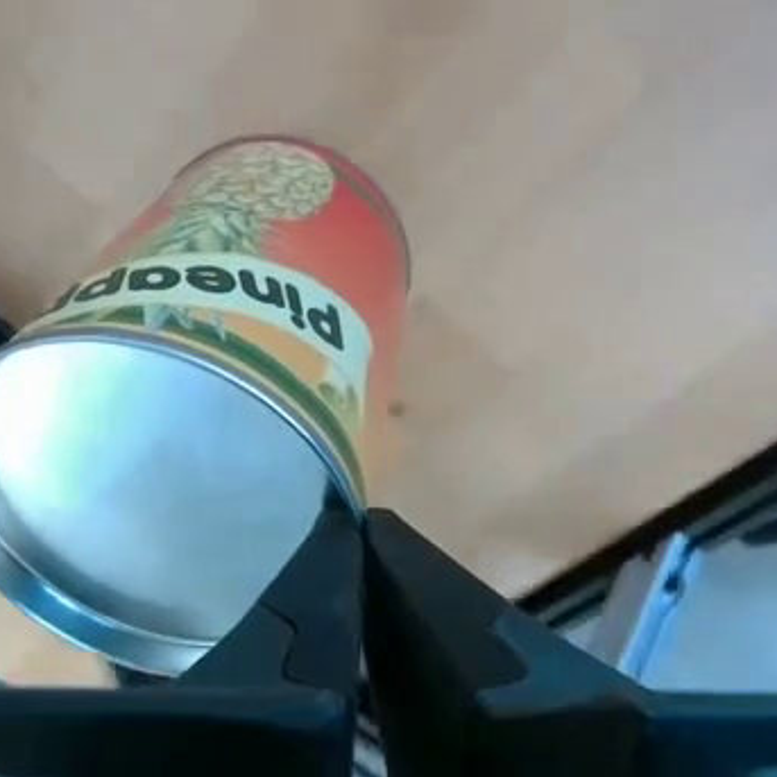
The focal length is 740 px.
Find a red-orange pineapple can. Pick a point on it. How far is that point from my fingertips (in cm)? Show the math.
Where the fingertips would meet: pixel (352, 543), depth ≈ 11.0 cm
Red-orange pineapple can: pixel (155, 431), depth ≈ 12.0 cm
Ahead = object depth − fingertip depth = 12.0 − 11.0 = 1.0 cm
Right of the fingertips ≈ -3.1 cm
Down from the fingertips ≈ -1.6 cm
Straight-line distance = √(ahead² + right² + down²) = √(1.0² + (-3.1)² + (-1.6)²) = 3.6 cm
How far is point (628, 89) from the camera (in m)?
0.21
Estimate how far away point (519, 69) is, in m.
0.21
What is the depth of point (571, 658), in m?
0.06
